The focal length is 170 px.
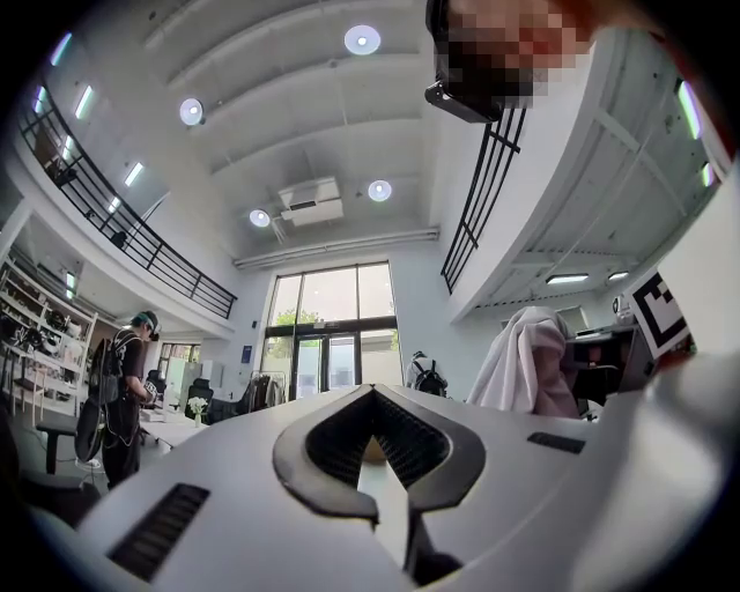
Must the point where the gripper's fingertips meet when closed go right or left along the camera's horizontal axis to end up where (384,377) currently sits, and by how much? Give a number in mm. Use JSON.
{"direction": "right", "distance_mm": 314}

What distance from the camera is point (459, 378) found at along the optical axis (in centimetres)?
313.2

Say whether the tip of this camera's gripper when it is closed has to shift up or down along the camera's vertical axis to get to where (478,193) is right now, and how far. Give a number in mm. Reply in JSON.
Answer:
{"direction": "up", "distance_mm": 1644}

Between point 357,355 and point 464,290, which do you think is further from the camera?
point 357,355

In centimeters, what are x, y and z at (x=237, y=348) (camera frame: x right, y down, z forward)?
(-346.9, 130.5, 388.0)

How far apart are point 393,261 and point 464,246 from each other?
198.9cm

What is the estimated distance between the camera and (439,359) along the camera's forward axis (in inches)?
132.74

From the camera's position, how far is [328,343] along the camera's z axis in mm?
4032

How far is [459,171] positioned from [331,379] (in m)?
5.024

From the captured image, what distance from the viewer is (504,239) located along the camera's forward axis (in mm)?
1688

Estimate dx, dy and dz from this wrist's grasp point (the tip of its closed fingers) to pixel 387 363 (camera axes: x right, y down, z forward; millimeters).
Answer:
(398, 1373, 3603)

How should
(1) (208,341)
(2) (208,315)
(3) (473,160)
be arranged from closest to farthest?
(3) (473,160) < (2) (208,315) < (1) (208,341)

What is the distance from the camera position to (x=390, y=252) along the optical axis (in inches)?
187.73

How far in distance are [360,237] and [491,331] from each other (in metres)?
3.950

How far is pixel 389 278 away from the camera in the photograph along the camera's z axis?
4.655m

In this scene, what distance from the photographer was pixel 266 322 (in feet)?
14.318

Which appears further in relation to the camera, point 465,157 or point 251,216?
point 251,216

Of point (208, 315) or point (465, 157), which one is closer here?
point (465, 157)

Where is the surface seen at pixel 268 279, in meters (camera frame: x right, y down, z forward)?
(-3.020, -0.599, 4.813)

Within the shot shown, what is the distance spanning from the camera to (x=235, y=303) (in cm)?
454.8

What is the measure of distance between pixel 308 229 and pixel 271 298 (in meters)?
2.427

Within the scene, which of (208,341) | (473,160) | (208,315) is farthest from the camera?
(208,341)

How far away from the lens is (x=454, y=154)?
2.579m

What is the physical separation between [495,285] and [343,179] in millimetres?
4345

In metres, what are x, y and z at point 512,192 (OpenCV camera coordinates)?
(1.555, -1.161, 1.408)

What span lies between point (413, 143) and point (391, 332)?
4594mm

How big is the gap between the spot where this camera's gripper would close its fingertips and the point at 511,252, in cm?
234.2
